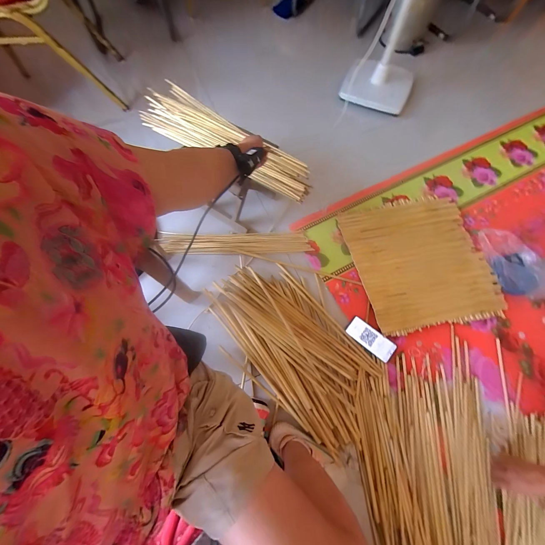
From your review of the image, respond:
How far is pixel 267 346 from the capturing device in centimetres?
76.7

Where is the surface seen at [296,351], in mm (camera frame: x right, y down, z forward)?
(79, 253, 759)

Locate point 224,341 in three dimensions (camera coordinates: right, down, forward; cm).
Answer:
(-16.7, 23.9, 81.8)

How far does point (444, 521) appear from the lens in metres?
0.641

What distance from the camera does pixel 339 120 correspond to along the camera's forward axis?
4.044ft

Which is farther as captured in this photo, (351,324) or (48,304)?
(351,324)

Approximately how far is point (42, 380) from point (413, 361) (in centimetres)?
90.2

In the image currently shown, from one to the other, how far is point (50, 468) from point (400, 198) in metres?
1.172

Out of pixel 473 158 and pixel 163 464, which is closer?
pixel 163 464

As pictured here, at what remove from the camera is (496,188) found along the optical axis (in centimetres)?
102.9

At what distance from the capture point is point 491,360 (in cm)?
77.1

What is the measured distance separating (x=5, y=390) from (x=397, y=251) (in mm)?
1005

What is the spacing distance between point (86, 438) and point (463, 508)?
95.5cm

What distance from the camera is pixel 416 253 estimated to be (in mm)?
900

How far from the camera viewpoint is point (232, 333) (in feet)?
2.636

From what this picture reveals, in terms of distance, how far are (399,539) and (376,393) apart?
354 millimetres

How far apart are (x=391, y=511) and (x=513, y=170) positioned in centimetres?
142.0

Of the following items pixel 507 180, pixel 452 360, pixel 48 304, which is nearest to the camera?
pixel 48 304

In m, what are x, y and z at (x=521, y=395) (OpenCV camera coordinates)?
(0.791, 0.391, 0.748)

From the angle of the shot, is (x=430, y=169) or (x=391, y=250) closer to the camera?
(x=391, y=250)

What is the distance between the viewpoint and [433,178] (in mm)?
1045

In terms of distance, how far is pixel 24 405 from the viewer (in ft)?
0.491

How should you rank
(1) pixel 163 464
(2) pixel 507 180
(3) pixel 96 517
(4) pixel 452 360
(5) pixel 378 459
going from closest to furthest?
(3) pixel 96 517 → (1) pixel 163 464 → (5) pixel 378 459 → (4) pixel 452 360 → (2) pixel 507 180
